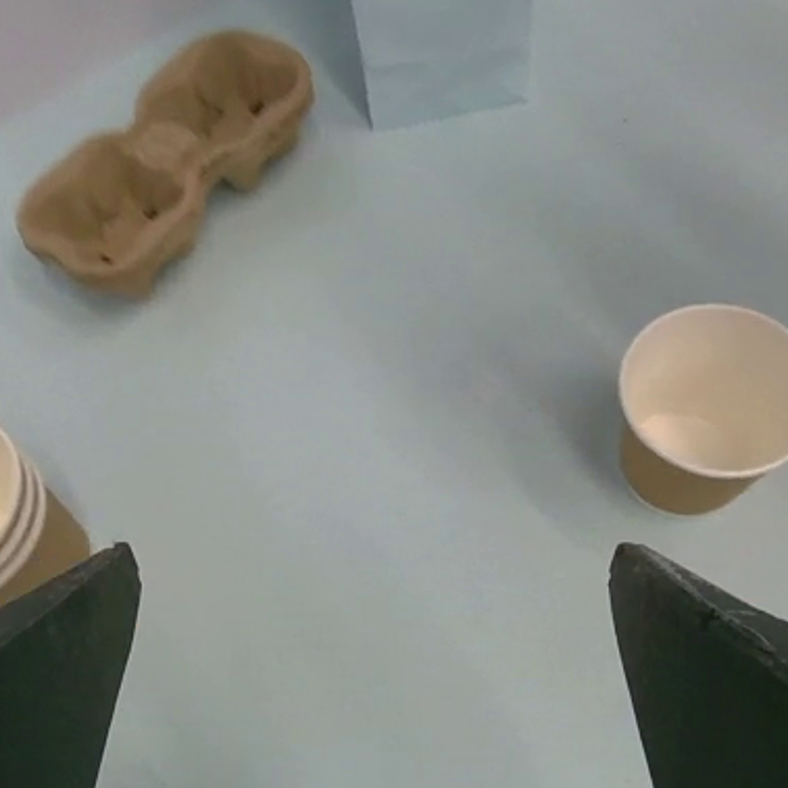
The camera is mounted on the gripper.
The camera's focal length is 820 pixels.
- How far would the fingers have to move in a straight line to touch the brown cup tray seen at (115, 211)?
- 445mm
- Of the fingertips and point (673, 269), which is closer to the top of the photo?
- point (673, 269)
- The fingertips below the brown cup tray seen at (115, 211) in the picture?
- yes
